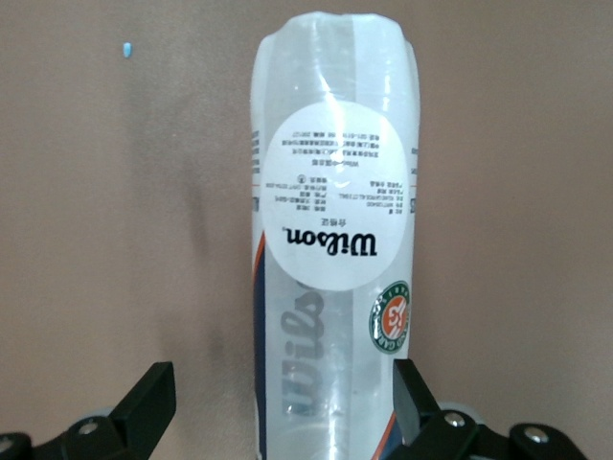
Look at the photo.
Query: The tennis can at pixel 331,240, left or right of the fingertips, and how much, in cm? Tell me briefly.
Result: Maybe 1.9 cm to the right.
Query: wrist camera vertical offset from the gripper's centerline to the tennis can at pixel 331,240
(in cm) Tell me briefly.
Result: Move 5.9 cm up.
Query: Quick one: depth of the tennis can at pixel 331,240, in cm? Tell me briefly.
Result: Close to 13.9 cm.
